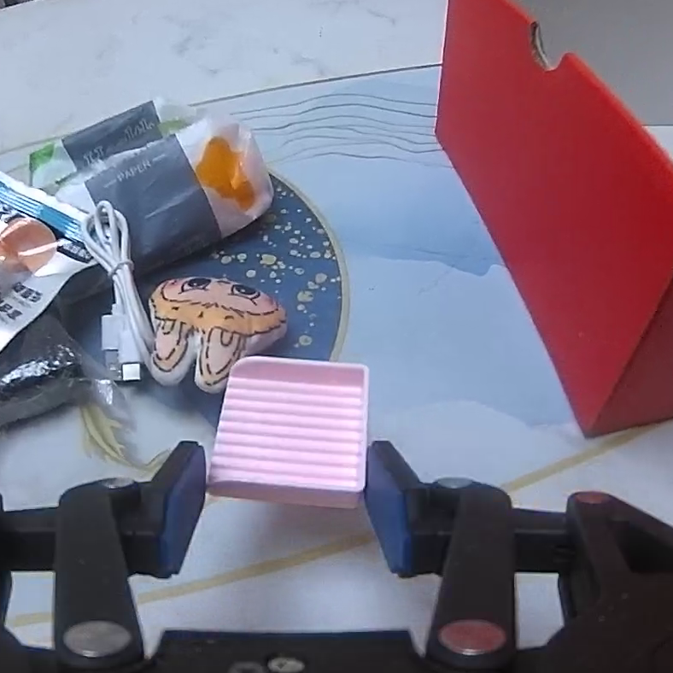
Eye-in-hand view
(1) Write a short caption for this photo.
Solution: A robotic gripper holds a small ribbed pink tray above a cluttered tabletop.
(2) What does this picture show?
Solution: It shows a black gripper with a pink ridged dish between its jaws, over a table with packets, a cable, a small toy and a red box-like object.
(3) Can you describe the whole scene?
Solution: A two-jawed black gripper at the bottom of the view holds a pink ridged tray over a patterned white and blue surface. On the left are several plastic packages, a bundled white cable and a small plush toy with a face and long ears. A large red object with a notch in its edge stands on the right.
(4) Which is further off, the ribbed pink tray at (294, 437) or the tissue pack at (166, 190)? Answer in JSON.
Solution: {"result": "tissue pack"}
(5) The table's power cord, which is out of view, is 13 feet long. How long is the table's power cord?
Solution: 13 feet
